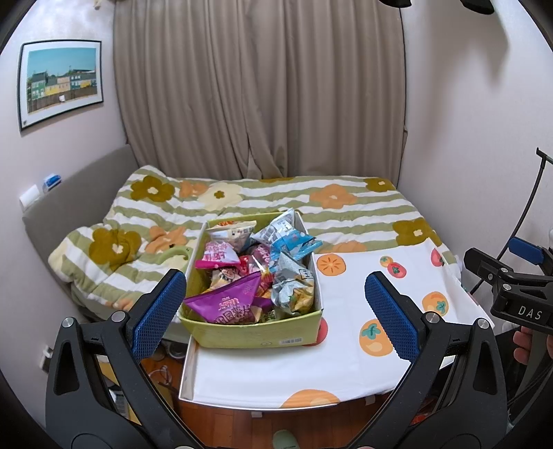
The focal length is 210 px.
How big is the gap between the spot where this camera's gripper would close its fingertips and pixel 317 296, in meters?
0.256

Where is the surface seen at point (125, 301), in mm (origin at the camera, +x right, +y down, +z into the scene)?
(-582, 342, 618)

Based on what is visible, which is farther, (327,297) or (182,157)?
(182,157)

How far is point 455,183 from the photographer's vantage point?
0.814m

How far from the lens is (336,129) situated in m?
1.356

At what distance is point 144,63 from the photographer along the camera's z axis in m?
1.003

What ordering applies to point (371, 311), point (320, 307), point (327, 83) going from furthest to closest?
point (327, 83)
point (371, 311)
point (320, 307)

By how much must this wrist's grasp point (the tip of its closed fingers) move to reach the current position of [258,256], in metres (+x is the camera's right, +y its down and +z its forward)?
(-0.039, 0.059, 0.319)

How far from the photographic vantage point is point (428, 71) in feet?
2.672

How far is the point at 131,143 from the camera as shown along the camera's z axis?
1.244 m

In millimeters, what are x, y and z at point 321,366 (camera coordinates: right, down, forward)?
(86, 295, 325)

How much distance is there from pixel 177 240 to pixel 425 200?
4.681ft

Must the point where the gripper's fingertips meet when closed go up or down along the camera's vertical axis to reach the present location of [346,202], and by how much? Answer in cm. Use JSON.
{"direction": "up", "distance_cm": 9.3}

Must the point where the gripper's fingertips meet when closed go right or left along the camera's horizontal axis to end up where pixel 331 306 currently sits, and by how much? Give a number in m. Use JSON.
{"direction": "right", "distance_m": 0.128}

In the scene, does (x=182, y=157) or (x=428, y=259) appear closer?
(x=428, y=259)

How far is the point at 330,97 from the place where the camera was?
122.4 cm

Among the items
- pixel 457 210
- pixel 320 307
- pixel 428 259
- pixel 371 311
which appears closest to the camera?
pixel 320 307

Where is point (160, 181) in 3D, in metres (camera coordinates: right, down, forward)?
(-0.768, -0.206, 1.265)

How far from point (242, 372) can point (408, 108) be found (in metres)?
1.623

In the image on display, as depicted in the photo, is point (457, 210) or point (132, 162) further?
point (132, 162)

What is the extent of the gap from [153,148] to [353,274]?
152.3 cm

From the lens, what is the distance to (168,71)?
106.9 centimetres

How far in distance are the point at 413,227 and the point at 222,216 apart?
102.5cm

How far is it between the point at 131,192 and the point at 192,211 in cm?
42.1

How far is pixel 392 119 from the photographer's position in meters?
1.222

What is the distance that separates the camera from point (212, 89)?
46.15 inches

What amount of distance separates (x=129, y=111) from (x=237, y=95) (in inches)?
32.00
